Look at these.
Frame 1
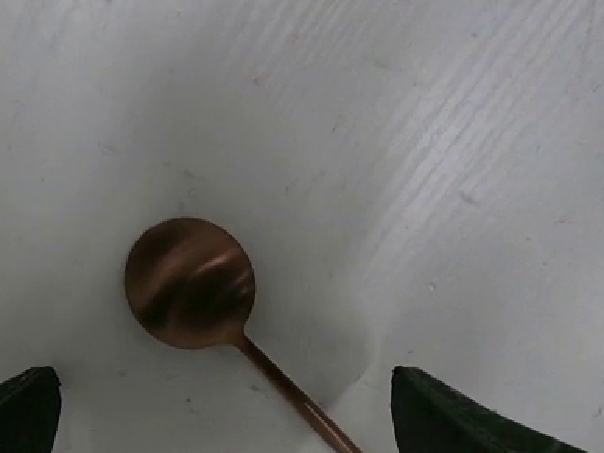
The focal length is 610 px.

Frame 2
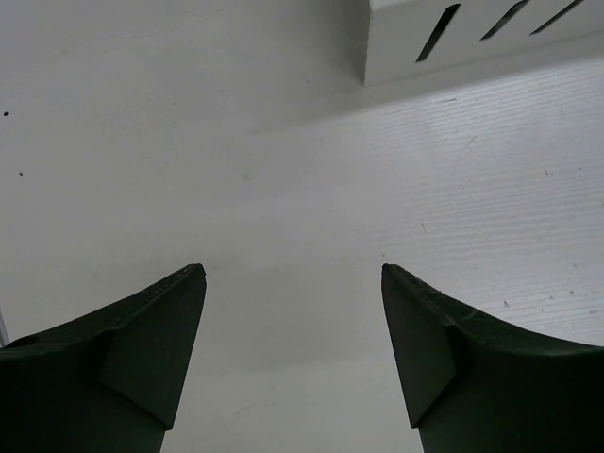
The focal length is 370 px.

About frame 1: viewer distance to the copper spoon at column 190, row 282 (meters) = 0.140
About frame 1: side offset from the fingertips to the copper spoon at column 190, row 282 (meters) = 0.006 left
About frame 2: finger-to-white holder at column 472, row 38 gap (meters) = 0.150
